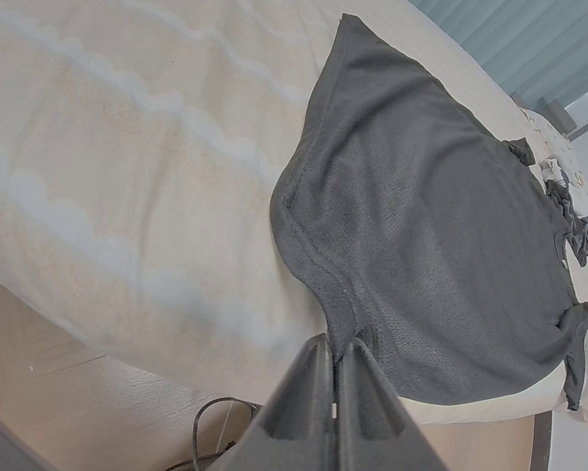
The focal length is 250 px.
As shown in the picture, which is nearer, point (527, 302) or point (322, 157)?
point (322, 157)

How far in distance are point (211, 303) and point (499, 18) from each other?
1929 millimetres

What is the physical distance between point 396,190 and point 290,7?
24.8 centimetres

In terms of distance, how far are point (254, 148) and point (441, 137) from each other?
0.202 meters

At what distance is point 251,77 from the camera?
0.158 metres

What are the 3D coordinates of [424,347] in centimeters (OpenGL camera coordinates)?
(7.1, -6.5, -12.6)

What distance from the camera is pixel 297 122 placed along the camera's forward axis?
161 mm

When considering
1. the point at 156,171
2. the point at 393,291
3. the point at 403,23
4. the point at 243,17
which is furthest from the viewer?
the point at 403,23

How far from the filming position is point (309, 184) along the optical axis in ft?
0.448

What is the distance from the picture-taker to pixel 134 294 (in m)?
0.098

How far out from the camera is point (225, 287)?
0.111 m

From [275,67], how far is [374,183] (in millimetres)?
119

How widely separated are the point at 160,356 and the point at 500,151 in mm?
468

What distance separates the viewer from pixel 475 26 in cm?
96.4

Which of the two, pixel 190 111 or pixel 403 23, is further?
pixel 403 23

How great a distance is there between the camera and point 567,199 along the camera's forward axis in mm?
431

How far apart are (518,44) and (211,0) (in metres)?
1.903

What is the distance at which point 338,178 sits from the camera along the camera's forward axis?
5.75 inches

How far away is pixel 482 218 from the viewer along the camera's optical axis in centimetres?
21.0

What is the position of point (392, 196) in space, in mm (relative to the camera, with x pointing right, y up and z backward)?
(64, 25, -155)

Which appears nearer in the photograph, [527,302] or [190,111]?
[190,111]

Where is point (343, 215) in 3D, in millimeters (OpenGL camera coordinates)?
(27, 11, -137)

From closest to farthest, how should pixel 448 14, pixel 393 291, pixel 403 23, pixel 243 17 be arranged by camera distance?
pixel 393 291
pixel 243 17
pixel 403 23
pixel 448 14
